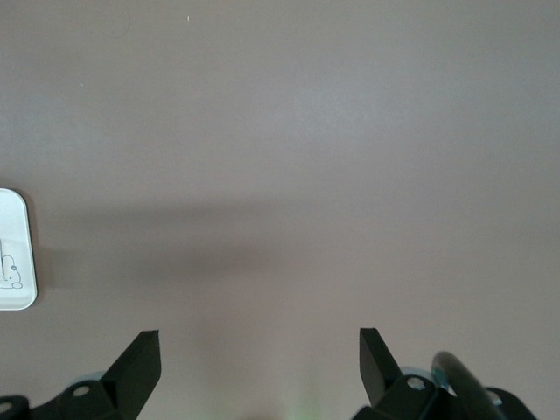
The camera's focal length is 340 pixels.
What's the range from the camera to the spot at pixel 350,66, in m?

Its depth is about 0.547 m.

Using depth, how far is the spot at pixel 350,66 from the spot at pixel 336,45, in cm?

Around 3.9 cm, point to point.

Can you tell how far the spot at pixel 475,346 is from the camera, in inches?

Roughly 25.1 in.

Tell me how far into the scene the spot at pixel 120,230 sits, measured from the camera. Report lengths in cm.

It's roughly 59.5 cm from the lens.

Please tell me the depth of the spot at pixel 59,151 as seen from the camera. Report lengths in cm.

56.9 cm.

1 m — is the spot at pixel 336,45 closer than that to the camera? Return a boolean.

True

